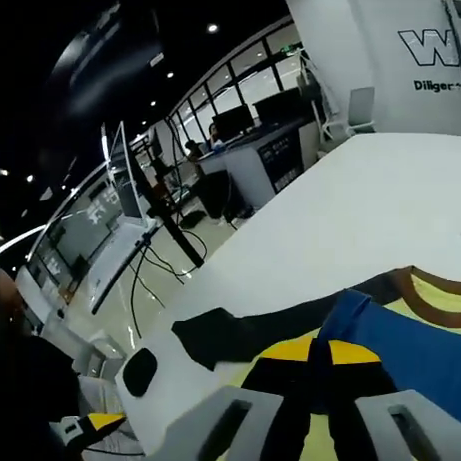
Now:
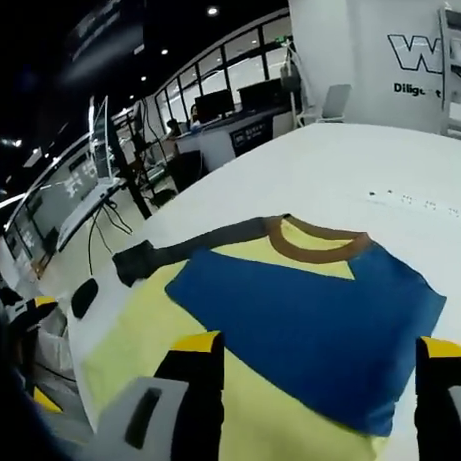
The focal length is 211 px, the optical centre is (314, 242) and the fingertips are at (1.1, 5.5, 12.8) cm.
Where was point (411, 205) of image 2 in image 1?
out of view
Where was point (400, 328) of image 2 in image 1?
out of view
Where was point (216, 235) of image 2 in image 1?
[344, 301]
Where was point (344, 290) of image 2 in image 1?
out of view
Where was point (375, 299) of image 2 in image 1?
out of view
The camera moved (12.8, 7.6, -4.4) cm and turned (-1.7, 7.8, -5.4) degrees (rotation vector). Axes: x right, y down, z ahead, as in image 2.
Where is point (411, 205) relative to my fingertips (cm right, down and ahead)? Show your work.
In image 1: out of view, so can't triangulate
Depth by eye ≈ 30.5 cm
Right of the camera ≈ 15.4 cm
Down from the camera ≈ -5.9 cm
Offset = (right, down, depth) - fingertips = (15.4, -5.9, 30.5) - (1.1, 5.5, 12.8) = (14.3, -11.4, 17.7) cm
Between the fingers? no
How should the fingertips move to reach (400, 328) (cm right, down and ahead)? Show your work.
In image 1: out of view, so can't triangulate
Depth by eye ≈ 16.2 cm
Right of the camera ≈ 7.5 cm
Down from the camera ≈ 7.5 cm
Offset = (right, down, depth) - fingertips = (7.5, 7.5, 16.2) - (1.1, 5.5, 12.8) = (6.4, 2.0, 3.4) cm
Between the fingers? no
